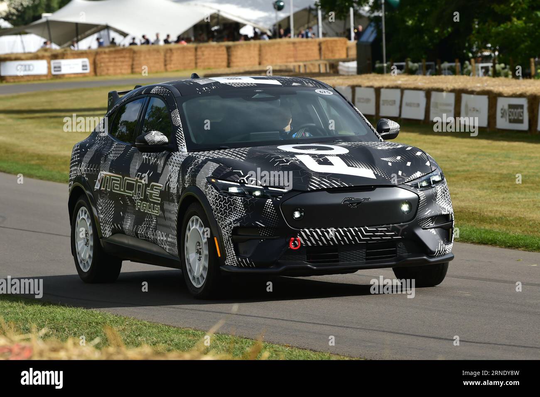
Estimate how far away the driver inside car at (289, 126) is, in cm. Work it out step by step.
Edge pixels: (285, 109), (312, 135)
Real size ~ 33.0 cm
Size in pixels = sqrt((312 - 285)**2 + (135 - 109)**2) = 37 px
Focal length ~ 1010 px
Depth = focal length * real size / size in pixels = 1010 * 33.0 / 37 = 900.8 cm
